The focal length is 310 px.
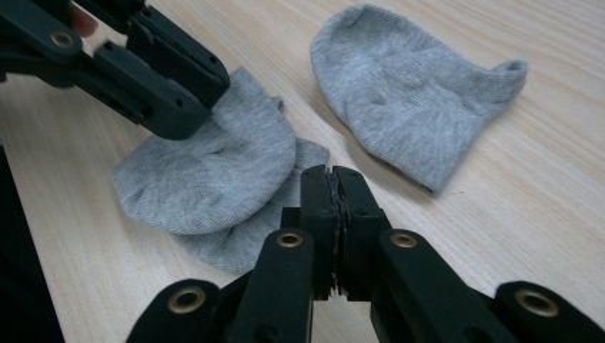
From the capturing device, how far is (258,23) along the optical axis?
0.206 m

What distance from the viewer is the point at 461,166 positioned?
0.469ft

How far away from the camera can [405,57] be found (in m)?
0.157

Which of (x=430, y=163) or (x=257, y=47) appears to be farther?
(x=257, y=47)

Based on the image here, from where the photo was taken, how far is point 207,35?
0.668 feet

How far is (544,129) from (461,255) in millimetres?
80

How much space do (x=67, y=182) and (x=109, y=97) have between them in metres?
0.080

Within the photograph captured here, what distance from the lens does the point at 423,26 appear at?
19.1 cm

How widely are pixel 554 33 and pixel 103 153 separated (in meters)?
0.263

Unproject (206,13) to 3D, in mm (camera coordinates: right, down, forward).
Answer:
(-66, -111, 215)

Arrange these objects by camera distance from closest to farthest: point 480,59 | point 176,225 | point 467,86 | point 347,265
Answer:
point 347,265 → point 176,225 → point 467,86 → point 480,59

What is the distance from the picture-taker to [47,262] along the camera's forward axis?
0.444ft

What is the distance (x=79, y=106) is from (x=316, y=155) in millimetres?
144

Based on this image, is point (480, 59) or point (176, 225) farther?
point (480, 59)

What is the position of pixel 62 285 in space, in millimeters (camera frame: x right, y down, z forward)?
(-101, 48, 130)

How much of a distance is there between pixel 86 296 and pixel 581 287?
194 millimetres

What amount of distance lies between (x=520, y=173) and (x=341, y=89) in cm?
9.2

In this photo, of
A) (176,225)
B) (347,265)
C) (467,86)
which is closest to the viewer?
(347,265)

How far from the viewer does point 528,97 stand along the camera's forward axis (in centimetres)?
15.9

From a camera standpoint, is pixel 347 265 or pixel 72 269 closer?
pixel 347 265

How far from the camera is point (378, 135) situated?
0.463ft

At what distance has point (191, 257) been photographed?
0.433 feet

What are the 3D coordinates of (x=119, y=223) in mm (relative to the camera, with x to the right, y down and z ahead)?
(-84, 24, 142)
